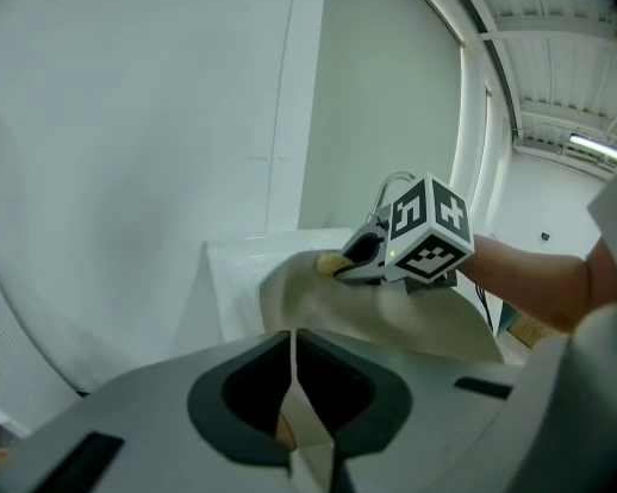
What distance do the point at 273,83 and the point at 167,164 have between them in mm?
307

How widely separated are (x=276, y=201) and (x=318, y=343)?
16.46 inches

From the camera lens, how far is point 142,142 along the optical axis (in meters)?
0.249

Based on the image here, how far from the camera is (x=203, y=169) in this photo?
1.114 ft

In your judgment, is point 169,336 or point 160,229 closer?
point 160,229

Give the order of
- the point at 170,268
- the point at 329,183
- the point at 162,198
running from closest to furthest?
the point at 162,198 < the point at 170,268 < the point at 329,183

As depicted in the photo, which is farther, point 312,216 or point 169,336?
point 312,216

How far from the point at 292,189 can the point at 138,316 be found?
57.7cm

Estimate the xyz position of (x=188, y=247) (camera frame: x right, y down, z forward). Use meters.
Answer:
(-0.293, 0.003, 0.388)

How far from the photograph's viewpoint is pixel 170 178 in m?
0.310

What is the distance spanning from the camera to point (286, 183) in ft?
1.480

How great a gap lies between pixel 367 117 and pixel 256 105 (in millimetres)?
534

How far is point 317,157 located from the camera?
613 millimetres

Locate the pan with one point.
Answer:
[388,317]

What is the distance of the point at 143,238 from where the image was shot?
323 mm

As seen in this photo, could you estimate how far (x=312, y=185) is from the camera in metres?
0.650

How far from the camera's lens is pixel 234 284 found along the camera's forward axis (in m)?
0.325

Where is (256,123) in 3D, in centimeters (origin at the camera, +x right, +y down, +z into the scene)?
(-11.6, -28.6, 35.3)
